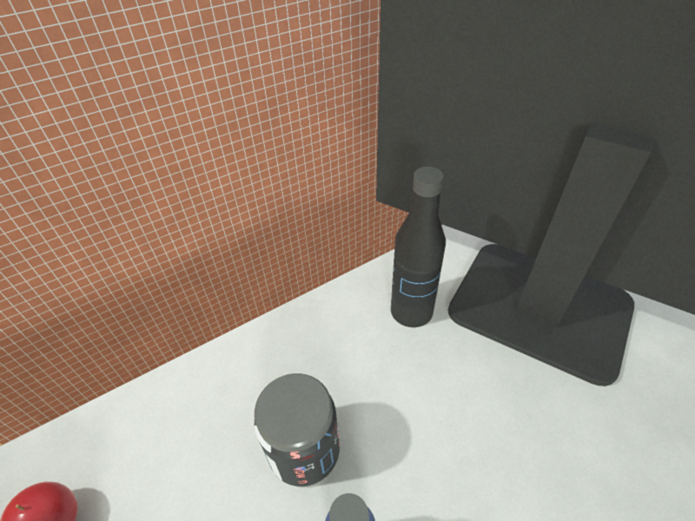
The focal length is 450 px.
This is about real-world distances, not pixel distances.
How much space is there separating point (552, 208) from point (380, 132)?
0.227 metres

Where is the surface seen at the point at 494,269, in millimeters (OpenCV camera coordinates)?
(218, 14, 668)

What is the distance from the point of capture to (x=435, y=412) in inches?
20.92

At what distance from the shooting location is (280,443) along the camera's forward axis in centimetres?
40.4

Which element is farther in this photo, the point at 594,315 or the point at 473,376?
the point at 594,315

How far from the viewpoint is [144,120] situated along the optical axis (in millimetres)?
735

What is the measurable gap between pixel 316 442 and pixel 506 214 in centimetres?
34.5

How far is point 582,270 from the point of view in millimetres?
515

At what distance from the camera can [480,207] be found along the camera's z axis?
0.567 metres

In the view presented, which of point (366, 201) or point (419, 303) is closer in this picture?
point (419, 303)

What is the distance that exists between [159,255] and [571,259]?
29.59 inches

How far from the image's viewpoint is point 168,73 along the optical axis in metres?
0.711

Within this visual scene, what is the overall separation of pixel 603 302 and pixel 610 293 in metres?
0.021

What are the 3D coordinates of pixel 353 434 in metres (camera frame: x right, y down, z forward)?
(0.006, 0.199, 0.516)

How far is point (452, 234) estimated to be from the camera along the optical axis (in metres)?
0.735

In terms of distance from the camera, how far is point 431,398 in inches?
21.39

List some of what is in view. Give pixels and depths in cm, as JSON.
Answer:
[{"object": "monitor", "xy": [520, 148], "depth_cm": 48.8}, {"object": "jar", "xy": [298, 429], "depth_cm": 41.2}, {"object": "bottle", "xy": [419, 253], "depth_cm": 51.1}]

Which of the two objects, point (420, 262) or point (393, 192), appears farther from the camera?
point (393, 192)
